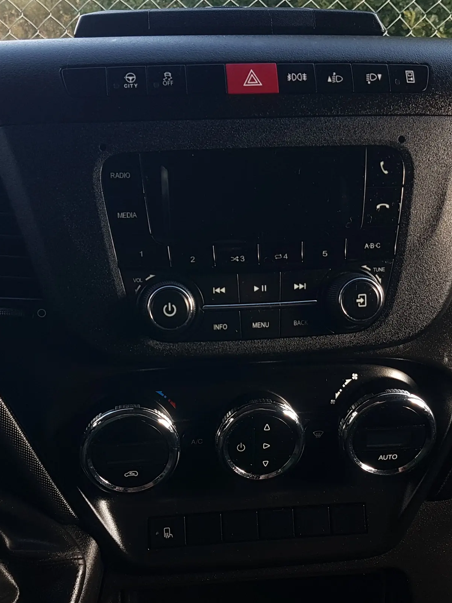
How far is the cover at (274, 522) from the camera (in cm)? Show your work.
Endpoints: (258, 524), (293, 524)
Actual span ~ 2.6 cm
Span in the image = 293 - 258 = 35 px
Focal length ~ 690 px
Depth = focal length * actual span / span in the image = 690 * 2.6 / 35 = 51.3 cm
